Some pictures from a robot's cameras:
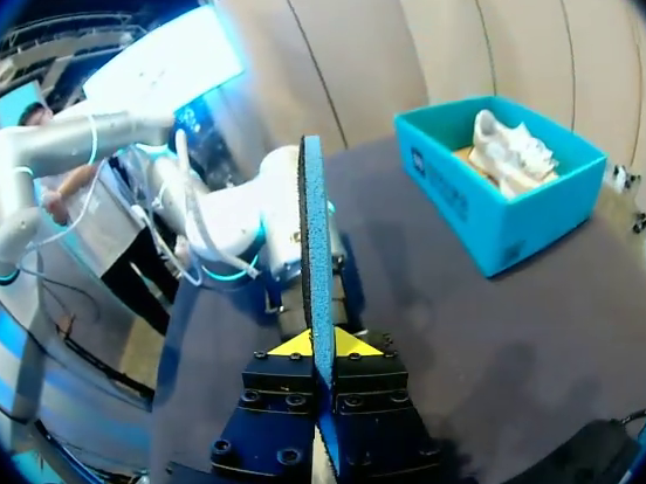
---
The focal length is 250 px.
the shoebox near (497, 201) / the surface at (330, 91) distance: 159.2 cm
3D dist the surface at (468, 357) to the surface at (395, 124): 47.9 cm
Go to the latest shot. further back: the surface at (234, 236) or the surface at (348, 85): the surface at (348, 85)
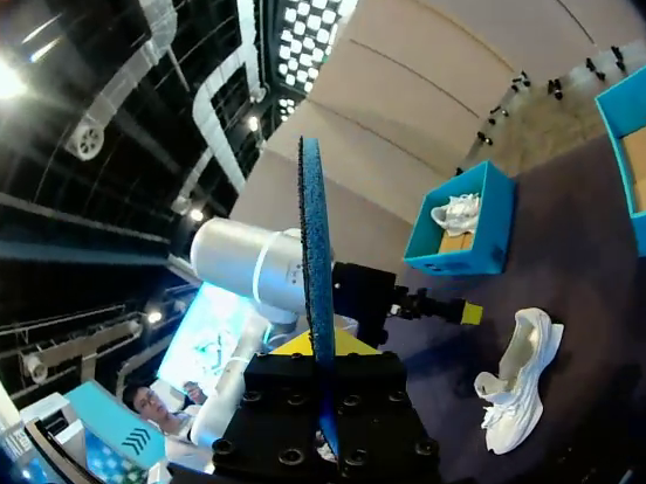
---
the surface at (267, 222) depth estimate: 202.7 cm
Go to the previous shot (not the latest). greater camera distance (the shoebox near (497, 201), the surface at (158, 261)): the surface at (158, 261)
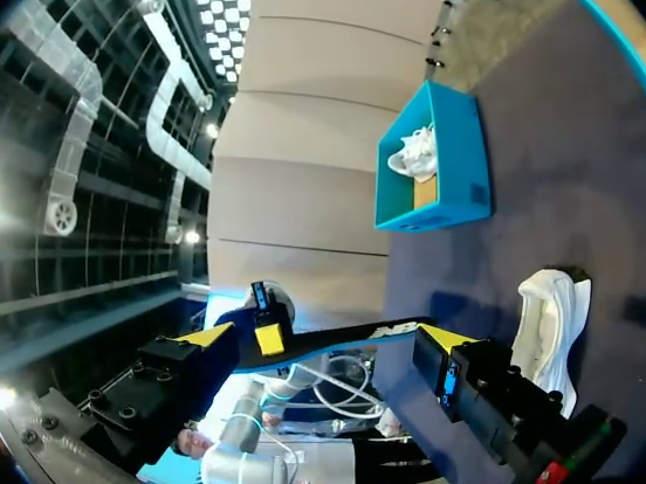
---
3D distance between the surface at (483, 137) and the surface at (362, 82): 197.1 cm
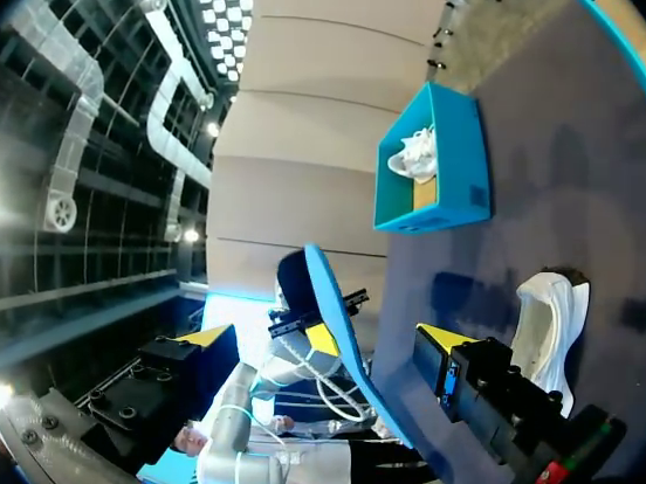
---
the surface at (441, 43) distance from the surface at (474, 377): 284.8 cm
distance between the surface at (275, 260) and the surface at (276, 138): 98.8 cm
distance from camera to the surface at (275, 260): 199.0 cm
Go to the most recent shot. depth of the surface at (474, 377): 6.7 cm
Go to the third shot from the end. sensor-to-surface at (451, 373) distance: 53.5 cm
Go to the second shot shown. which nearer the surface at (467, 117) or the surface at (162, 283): the surface at (467, 117)
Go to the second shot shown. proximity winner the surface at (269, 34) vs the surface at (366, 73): the surface at (366, 73)
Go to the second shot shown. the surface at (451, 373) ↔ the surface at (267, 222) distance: 177.6 cm
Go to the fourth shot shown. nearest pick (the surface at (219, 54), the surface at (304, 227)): the surface at (304, 227)
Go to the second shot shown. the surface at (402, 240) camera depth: 206.1 cm
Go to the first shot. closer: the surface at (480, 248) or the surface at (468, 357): the surface at (468, 357)
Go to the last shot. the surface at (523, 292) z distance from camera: 21.9 cm
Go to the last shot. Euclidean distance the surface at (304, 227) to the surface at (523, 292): 177.4 cm
